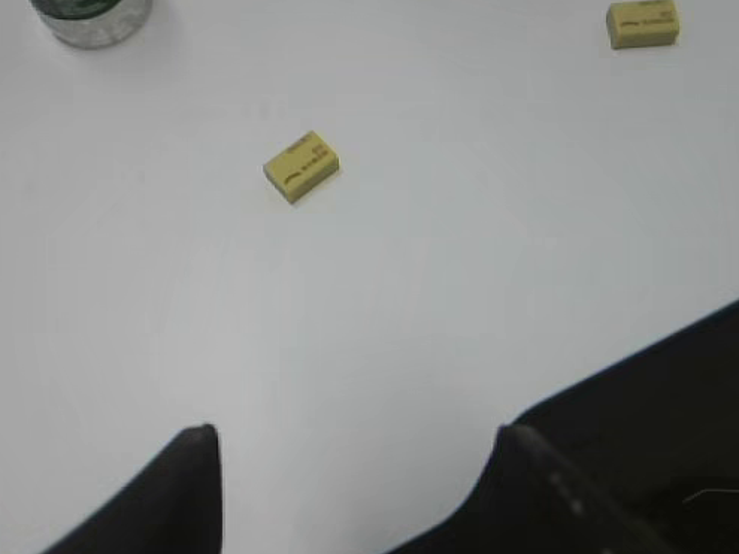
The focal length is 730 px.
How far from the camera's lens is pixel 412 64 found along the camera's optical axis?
0.390 m

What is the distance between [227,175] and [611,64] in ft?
0.672

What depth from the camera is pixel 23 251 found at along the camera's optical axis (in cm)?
35.2

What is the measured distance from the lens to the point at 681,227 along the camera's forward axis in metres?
0.351

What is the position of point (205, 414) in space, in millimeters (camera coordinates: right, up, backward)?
(-72, -60, -320)

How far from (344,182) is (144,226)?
0.101 metres

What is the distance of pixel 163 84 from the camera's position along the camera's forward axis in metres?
0.389

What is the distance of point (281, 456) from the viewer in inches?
12.31

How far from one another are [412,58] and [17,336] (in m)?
0.241

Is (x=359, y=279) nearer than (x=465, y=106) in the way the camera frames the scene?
Yes

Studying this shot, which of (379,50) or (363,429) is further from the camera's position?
(379,50)

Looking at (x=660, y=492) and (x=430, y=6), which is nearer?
(x=430, y=6)

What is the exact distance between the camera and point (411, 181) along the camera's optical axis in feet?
1.191

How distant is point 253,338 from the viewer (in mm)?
333

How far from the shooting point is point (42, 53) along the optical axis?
398 millimetres

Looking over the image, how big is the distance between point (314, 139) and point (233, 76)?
6.6 centimetres

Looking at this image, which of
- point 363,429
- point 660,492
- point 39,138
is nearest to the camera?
point 363,429

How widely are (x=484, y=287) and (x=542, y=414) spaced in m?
0.062

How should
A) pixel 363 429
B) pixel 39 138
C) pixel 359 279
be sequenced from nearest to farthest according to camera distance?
pixel 363 429
pixel 359 279
pixel 39 138

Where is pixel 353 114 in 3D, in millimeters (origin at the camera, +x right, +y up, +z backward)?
(-9, 84, -379)

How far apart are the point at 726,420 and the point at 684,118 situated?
2.439 feet

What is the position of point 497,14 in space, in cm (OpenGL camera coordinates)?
(6.9, 14.1, -40.2)

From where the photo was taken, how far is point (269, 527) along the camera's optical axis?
30.2cm
